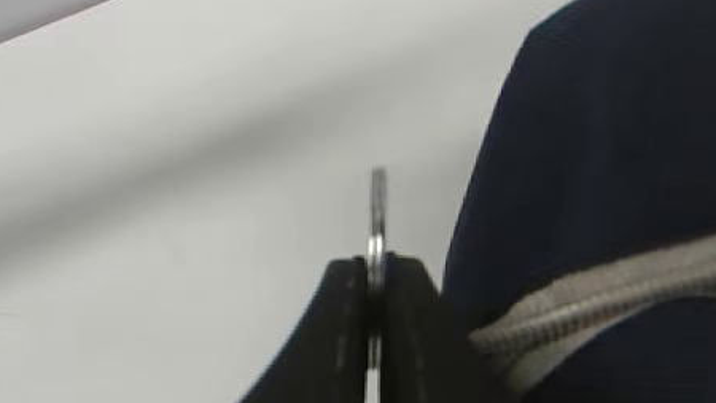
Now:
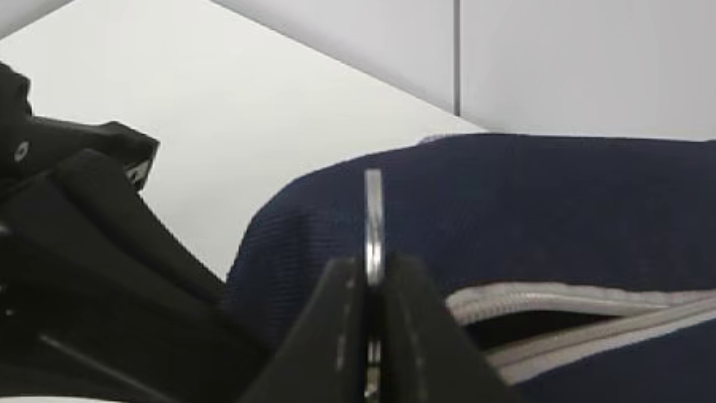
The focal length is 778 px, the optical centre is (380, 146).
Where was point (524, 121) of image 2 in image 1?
out of view
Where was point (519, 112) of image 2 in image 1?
out of view
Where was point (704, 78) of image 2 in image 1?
out of view
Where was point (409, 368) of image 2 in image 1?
on the gripper
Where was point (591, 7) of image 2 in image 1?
out of view
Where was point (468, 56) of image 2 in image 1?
out of view
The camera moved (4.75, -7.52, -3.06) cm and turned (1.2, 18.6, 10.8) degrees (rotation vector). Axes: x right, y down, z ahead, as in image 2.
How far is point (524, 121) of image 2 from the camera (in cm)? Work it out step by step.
In image 1: out of view, so can't triangulate
Depth ≈ 55.9 cm
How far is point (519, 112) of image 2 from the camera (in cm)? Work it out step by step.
In image 1: out of view, so can't triangulate
Depth ≈ 55.7 cm
